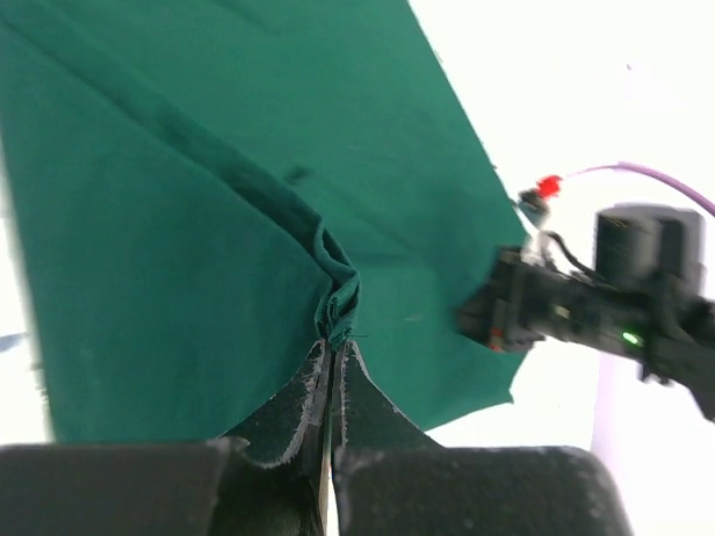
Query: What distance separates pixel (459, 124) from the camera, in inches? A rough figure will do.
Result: roughly 19 in
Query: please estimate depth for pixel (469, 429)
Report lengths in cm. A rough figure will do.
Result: roughly 56 cm
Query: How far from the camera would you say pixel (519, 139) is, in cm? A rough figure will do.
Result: roughly 56 cm
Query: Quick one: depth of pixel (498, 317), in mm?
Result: roughly 413 mm
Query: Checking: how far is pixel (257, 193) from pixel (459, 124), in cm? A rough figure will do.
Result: roughly 27 cm
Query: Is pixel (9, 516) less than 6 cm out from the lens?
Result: yes
